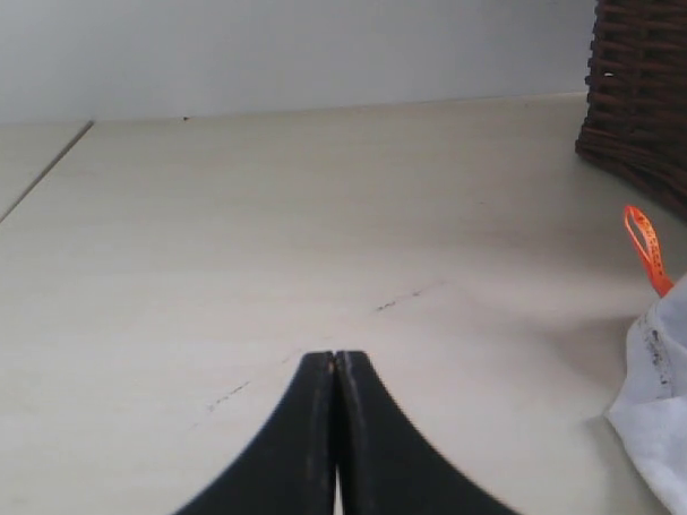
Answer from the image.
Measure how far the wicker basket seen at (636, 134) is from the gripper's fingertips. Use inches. 17.0 inches.
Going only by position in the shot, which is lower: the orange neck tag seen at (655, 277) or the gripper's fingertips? The gripper's fingertips.
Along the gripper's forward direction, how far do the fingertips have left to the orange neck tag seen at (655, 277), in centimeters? 20.1 centimeters.
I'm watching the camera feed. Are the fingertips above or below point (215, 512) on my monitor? Above.
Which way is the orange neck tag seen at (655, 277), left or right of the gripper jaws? Right.
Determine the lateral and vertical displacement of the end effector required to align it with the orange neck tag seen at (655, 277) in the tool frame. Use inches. Right: 7.5 inches; down: 2.5 inches.
